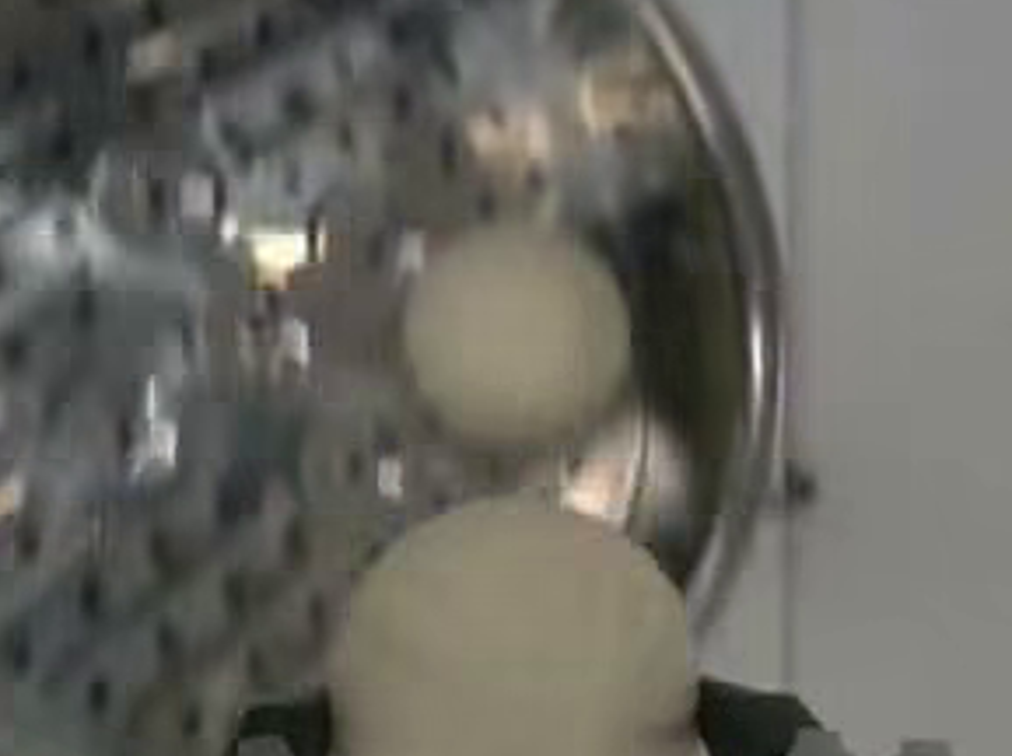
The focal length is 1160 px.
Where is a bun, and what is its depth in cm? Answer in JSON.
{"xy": [520, 334], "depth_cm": 36.0}
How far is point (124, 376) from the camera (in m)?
0.348
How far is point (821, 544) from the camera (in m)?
0.605
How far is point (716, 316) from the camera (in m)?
0.363
